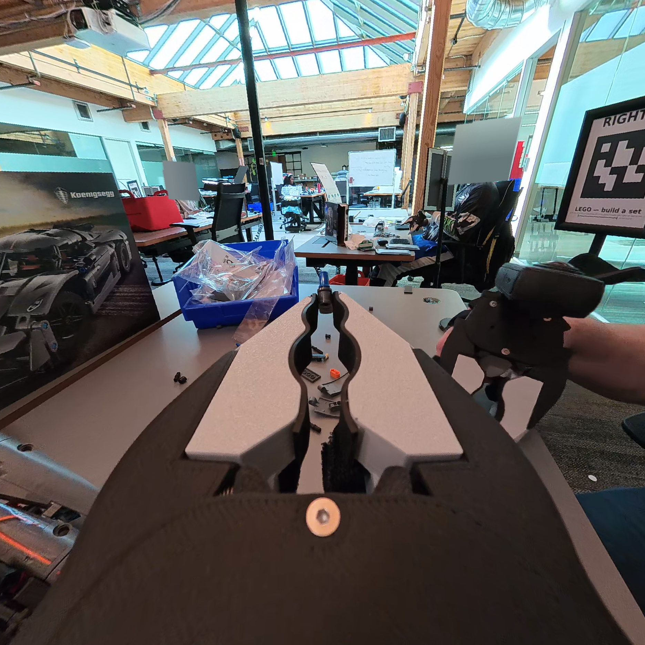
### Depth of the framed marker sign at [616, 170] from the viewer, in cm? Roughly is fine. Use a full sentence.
In camera coordinates, the framed marker sign at [616, 170] has a depth of 72 cm.

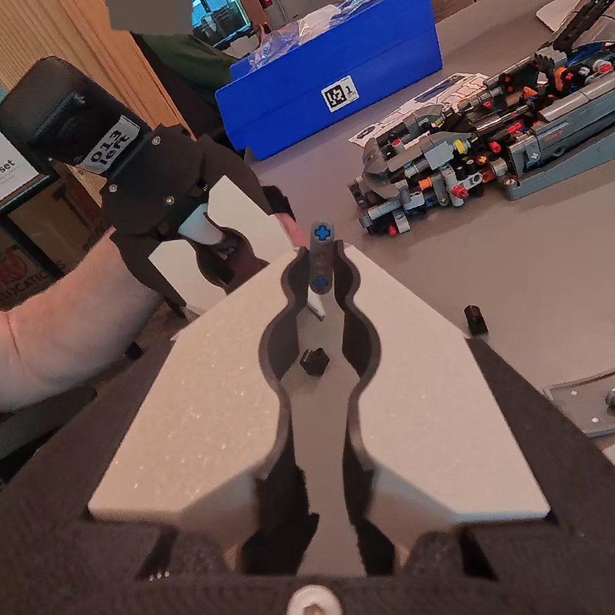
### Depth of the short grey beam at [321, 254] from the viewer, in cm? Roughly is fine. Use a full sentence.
In camera coordinates, the short grey beam at [321, 254] has a depth of 14 cm.

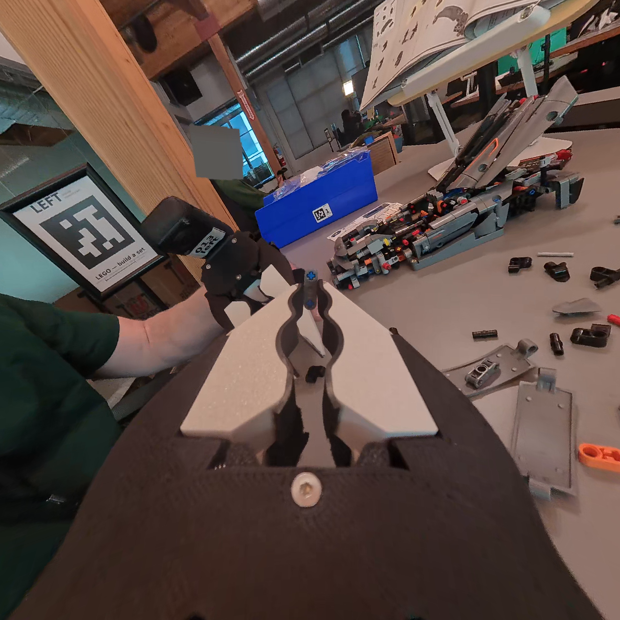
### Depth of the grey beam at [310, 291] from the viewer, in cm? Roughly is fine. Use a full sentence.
In camera coordinates, the grey beam at [310, 291] has a depth of 14 cm.

